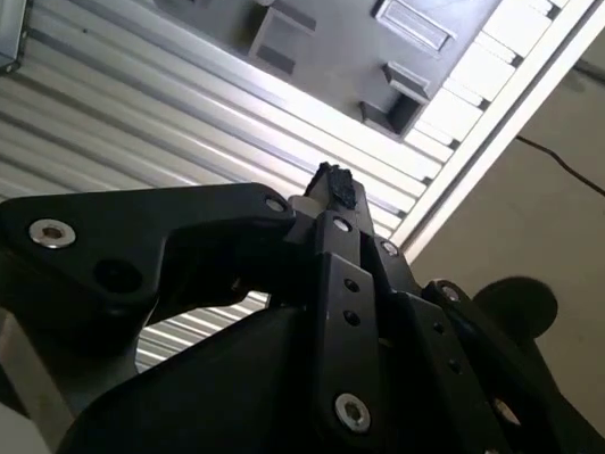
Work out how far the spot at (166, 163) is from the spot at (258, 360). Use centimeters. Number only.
34.5

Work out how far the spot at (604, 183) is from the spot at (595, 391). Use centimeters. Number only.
102.1

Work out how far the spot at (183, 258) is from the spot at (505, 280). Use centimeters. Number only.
157.9

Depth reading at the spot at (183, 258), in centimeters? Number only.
9.2

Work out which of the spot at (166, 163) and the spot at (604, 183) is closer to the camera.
spot at (166, 163)

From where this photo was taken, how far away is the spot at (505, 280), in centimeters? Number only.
149.1

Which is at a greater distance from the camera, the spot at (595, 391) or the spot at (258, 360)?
spot at (595, 391)

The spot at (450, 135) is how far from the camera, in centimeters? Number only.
37.0

